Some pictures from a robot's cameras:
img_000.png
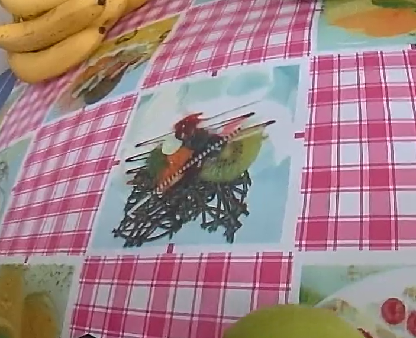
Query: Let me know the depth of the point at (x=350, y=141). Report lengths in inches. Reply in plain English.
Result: I'd say 6.5 in.
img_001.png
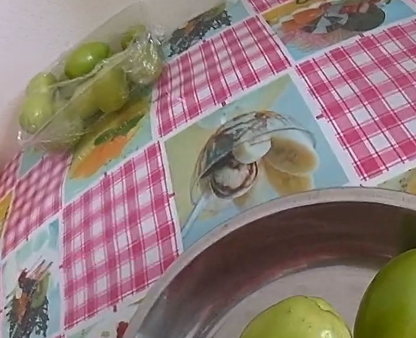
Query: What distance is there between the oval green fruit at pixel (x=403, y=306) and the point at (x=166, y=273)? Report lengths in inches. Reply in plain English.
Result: Just about 4.8 in.
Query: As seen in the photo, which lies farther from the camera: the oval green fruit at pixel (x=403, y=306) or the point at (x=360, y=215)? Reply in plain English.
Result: The point at (x=360, y=215) is more distant.
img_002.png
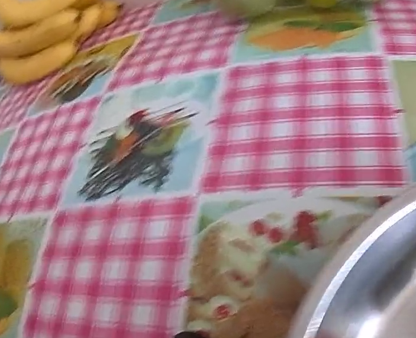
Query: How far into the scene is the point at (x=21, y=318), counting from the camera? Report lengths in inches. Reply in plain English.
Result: 8.8 in, roughly.
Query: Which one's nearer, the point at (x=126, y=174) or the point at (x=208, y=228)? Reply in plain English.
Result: Pretty sure it's the point at (x=208, y=228).
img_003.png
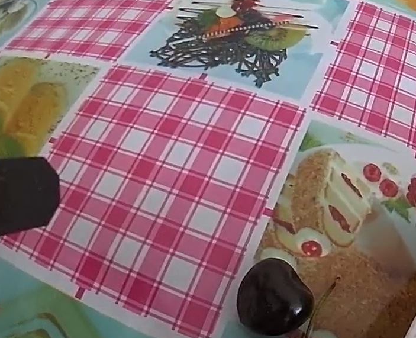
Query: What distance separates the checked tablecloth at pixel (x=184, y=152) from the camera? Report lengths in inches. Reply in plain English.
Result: 7.1 in from the camera.
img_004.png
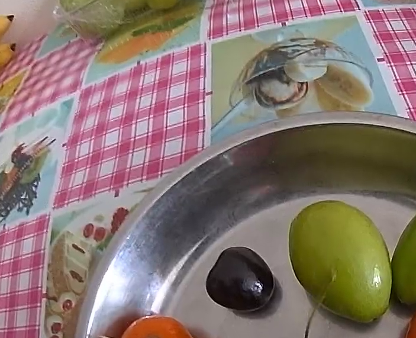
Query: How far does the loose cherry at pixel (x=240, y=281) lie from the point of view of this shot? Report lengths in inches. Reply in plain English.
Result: About 6.0 in from the camera.
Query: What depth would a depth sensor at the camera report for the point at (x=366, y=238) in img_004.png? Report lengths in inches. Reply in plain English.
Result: It's about 5.0 in away.
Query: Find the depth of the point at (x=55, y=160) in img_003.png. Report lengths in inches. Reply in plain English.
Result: Roughly 7.5 in.
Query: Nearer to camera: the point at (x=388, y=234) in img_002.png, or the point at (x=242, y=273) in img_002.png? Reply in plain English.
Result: The point at (x=388, y=234) in img_002.png, I think.
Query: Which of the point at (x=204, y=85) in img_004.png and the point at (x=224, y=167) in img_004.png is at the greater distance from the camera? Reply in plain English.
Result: the point at (x=204, y=85) in img_004.png
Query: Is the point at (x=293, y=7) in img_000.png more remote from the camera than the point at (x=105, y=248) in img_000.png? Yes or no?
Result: yes
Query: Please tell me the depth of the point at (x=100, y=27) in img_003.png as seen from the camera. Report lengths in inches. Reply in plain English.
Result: The camera is 9.9 in from the point at (x=100, y=27) in img_003.png.
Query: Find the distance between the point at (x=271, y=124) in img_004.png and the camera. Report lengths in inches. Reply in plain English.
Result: Around 7.0 in.
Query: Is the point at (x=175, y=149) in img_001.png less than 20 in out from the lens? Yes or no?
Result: yes
